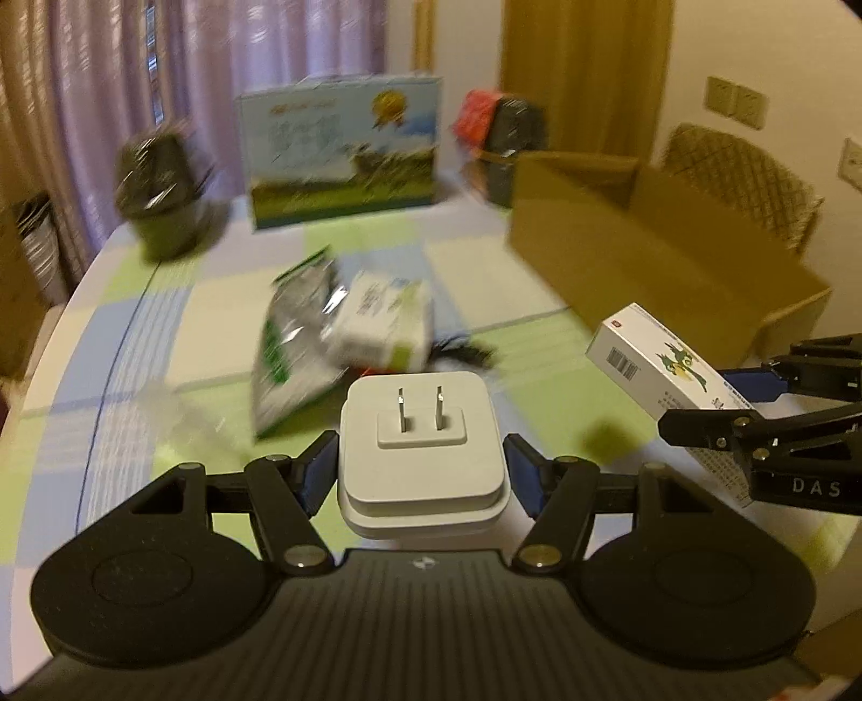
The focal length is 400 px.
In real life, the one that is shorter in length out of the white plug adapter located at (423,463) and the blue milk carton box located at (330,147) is the white plug adapter.
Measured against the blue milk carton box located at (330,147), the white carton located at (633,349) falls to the right in the image.
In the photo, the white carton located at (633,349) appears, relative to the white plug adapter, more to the right.
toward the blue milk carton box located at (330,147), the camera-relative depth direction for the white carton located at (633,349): farther
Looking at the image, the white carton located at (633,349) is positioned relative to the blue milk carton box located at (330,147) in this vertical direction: down.
